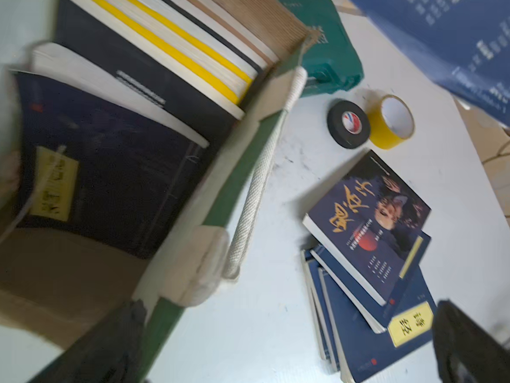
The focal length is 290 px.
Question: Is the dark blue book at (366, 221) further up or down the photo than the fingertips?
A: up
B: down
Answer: A

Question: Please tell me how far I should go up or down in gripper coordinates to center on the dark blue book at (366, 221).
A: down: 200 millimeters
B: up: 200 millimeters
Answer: A

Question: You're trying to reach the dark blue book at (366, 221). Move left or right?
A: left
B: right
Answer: B

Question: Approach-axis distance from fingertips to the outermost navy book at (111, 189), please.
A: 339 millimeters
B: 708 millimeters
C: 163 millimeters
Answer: C

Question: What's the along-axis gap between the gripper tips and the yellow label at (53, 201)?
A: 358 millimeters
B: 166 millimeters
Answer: B

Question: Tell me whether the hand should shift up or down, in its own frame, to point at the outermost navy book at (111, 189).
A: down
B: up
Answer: A

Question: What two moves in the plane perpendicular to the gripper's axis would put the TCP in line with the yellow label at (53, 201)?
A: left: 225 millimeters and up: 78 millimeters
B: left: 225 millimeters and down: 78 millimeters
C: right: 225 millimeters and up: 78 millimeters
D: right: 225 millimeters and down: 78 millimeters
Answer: B

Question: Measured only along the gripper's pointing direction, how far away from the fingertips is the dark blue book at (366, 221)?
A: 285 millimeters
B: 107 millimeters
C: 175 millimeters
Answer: A

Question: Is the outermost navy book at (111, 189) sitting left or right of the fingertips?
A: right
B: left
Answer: B

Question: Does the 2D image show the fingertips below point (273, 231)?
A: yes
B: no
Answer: A

